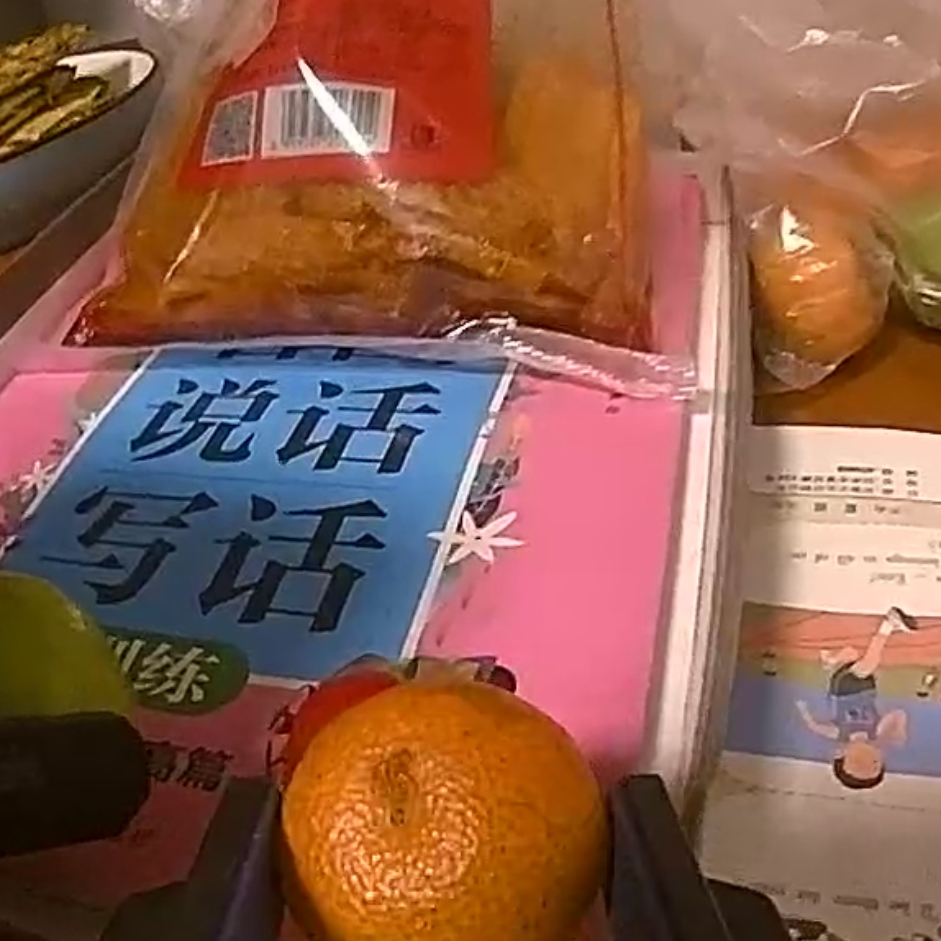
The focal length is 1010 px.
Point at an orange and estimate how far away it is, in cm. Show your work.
Position in the image: (446, 813)
Endpoints: (282, 840), (605, 840)
Apparent span = 605 - 282 = 323 px
Physical span: about 3.6 cm
Distance = focal length * physical span / apparent span = 1010 * 3.6 / 323 = 11.3 cm
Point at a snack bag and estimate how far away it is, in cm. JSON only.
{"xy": [400, 140], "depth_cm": 25.2}
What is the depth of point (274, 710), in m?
0.192
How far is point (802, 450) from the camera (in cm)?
24.4
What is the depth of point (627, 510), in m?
0.222
